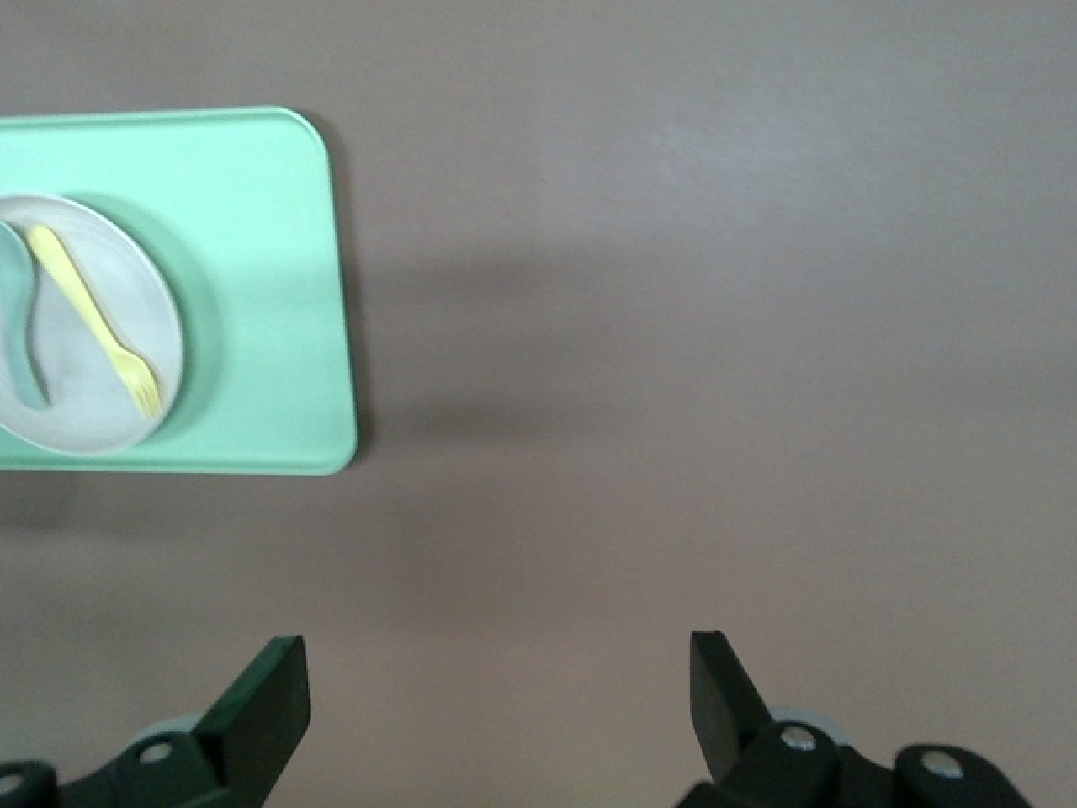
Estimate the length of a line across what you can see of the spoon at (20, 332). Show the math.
Actual span ≈ 13.8 cm
Edge pixels: (11, 228), (27, 406)
Span in the image = √((27 − 11)² + (406 − 228)²) = 179 px
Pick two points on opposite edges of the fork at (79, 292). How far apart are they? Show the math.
Actual span ≈ 15.7 cm
Edge pixels: (35, 226), (158, 411)
Span in the image = √((158 − 35)² + (411 − 226)²) = 222 px
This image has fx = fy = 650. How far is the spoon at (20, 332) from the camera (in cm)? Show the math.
Distance = focal length × actual span ÷ span in the image = 650 × 13.8 ÷ 179 = 50.1 cm
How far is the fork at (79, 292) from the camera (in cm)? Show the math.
Distance = focal length × actual span ÷ span in the image = 650 × 15.7 ÷ 222 = 46.0 cm
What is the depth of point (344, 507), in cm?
52.6
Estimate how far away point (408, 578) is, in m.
0.538
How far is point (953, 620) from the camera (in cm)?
49.7
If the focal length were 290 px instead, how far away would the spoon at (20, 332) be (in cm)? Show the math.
Distance = focal length × actual span ÷ span in the image = 290 × 13.8 ÷ 179 = 22.4 cm
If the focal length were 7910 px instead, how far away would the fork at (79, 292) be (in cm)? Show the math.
Distance = focal length × actual span ÷ span in the image = 7910 × 15.7 ÷ 222 = 559.4 cm
